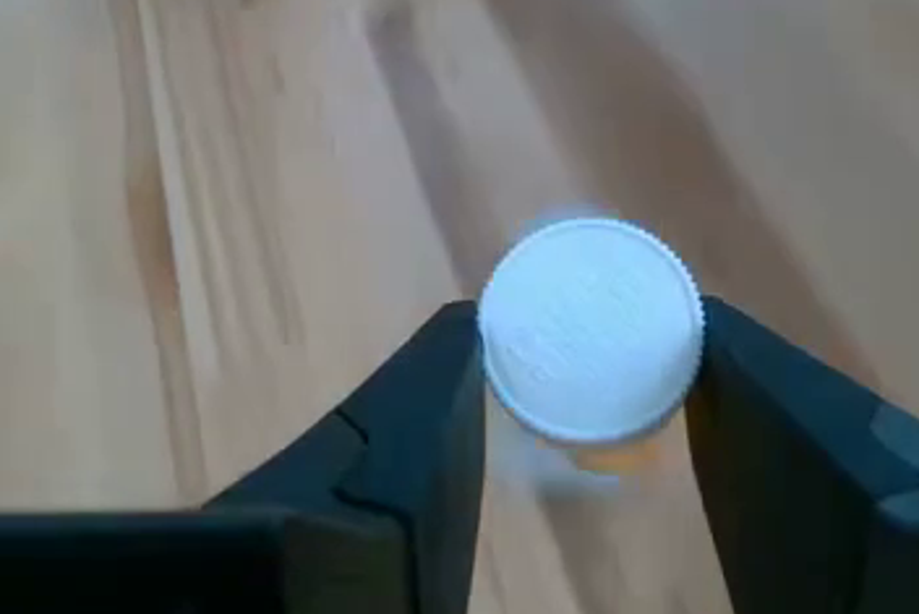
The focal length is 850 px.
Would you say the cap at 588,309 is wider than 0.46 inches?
Yes
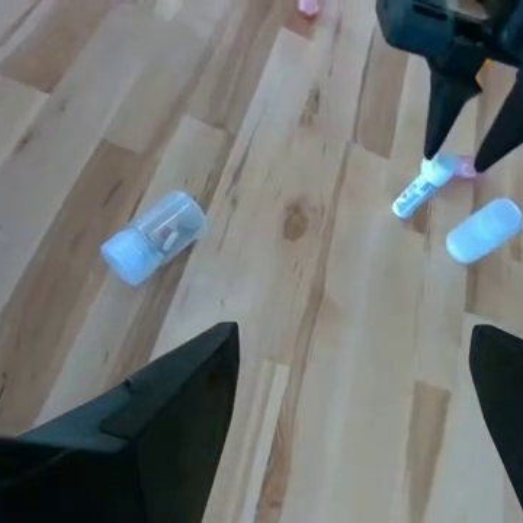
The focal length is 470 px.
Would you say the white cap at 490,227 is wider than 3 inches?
No
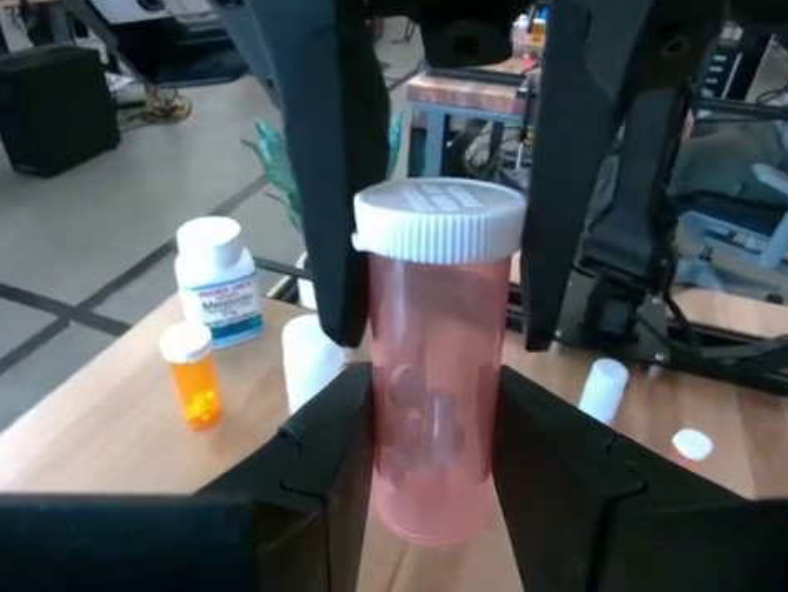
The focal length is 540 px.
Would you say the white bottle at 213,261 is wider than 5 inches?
No
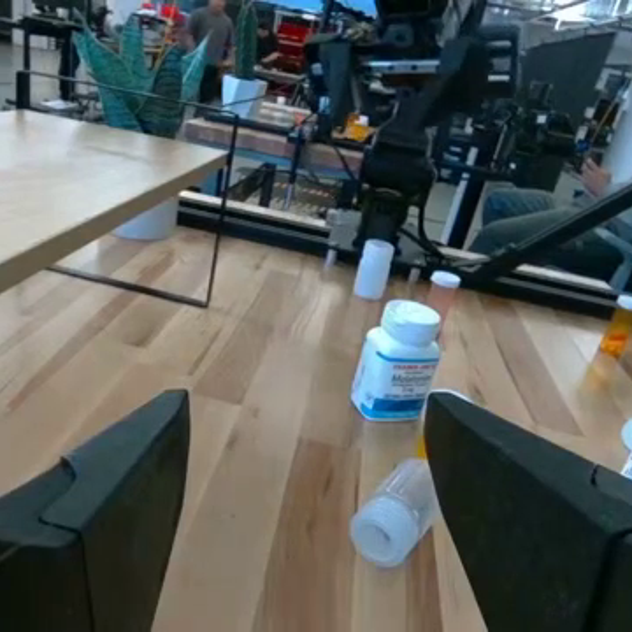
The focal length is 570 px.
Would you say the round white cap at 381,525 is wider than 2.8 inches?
No
